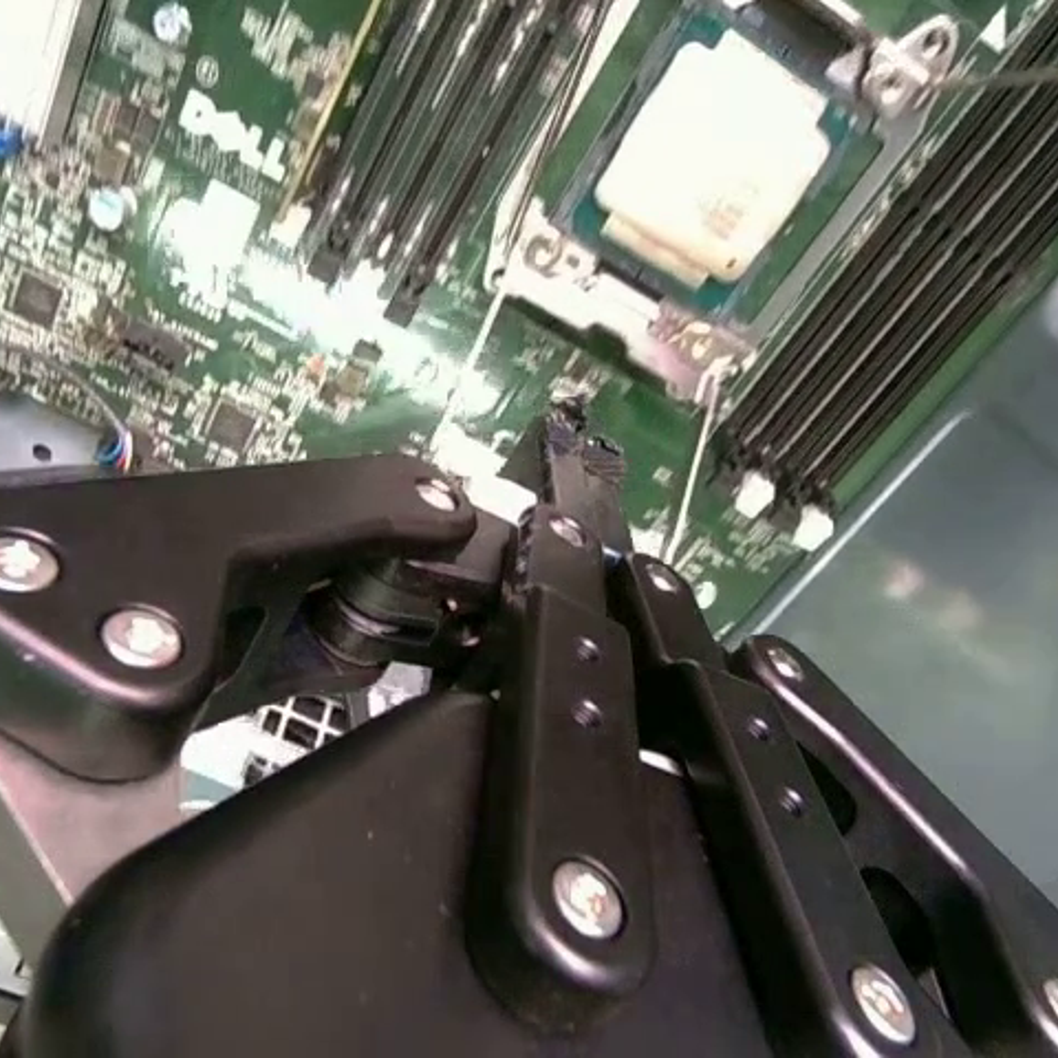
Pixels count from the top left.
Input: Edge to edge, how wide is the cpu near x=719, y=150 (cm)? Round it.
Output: 4 cm
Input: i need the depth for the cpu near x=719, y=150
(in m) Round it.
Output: 0.20 m
